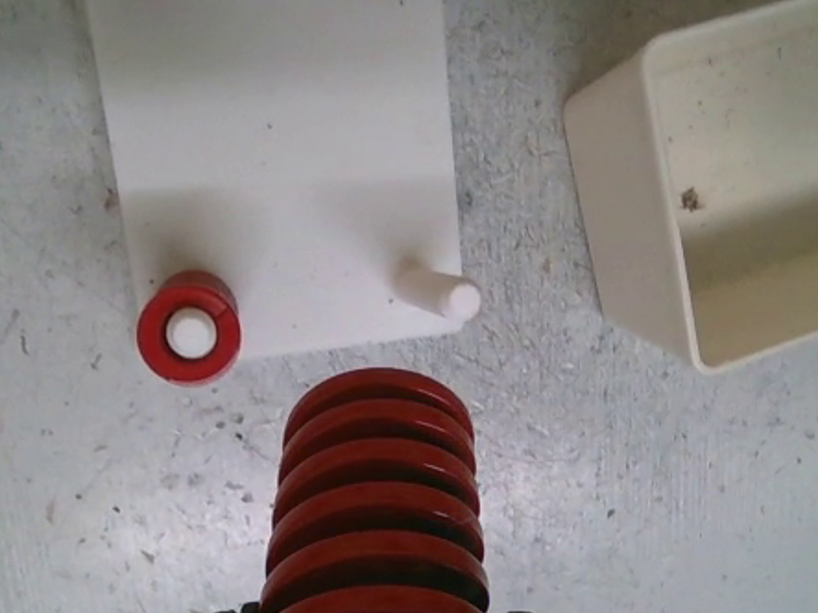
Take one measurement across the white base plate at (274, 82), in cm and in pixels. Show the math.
Real size ≈ 11.8 cm
Edge pixels: (114, 156), (449, 131)
Size in pixels = √((449 − 114)² + (156 − 131)²) = 336 px
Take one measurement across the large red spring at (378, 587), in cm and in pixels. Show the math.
Real size ≈ 2.9 cm
Edge pixels: (269, 576), (487, 599)
Size in pixels = √((487 − 269)² + (599 − 576)²) = 219 px
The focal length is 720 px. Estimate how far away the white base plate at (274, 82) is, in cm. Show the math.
Depth = focal length × real size ÷ size in pixels = 720 × 11.8 ÷ 336 = 25.3 cm
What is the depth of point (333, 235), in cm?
26.1
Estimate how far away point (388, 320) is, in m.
0.272
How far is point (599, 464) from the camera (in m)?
0.322
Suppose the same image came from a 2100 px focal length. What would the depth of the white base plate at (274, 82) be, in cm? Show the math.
Depth = focal length × real size ÷ size in pixels = 2100 × 11.8 ÷ 336 = 73.8 cm
